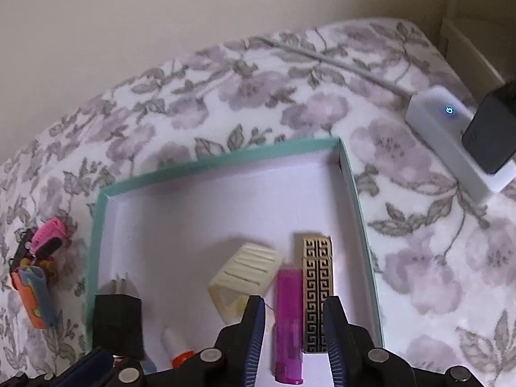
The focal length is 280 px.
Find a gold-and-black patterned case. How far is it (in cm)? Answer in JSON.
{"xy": [316, 294], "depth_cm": 17.7}
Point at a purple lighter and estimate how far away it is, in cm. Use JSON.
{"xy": [288, 326], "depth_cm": 17.6}
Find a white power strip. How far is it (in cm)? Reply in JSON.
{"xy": [455, 139], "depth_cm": 19.2}
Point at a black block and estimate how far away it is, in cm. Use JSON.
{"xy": [118, 322], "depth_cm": 17.4}
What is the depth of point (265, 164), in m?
0.223
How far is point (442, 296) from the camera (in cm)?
18.1
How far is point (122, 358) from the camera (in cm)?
16.8
